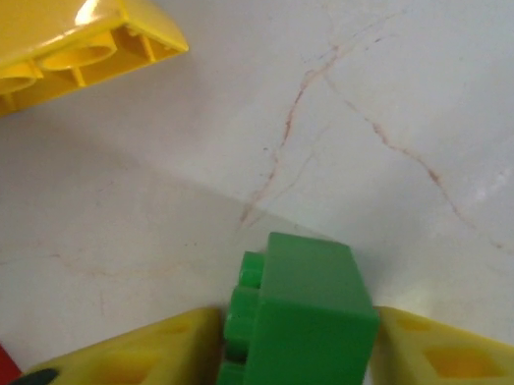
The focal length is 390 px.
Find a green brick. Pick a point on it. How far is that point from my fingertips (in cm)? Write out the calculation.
Where the fingertips would meet: at (292, 326), depth ≈ 9.4 cm
Green brick: at (302, 321), depth ≈ 6.3 cm
Ahead = object depth − fingertip depth = 6.3 − 9.4 = -3.1 cm
Right of the fingertips ≈ 0.1 cm
Down from the fingertips ≈ -1.2 cm
Straight-line distance = √(ahead² + right² + down²) = √((-3.1)² + 0.1² + (-1.2)²) = 3.3 cm
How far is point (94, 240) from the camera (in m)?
0.090
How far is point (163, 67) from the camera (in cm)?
8.1
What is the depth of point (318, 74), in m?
0.081
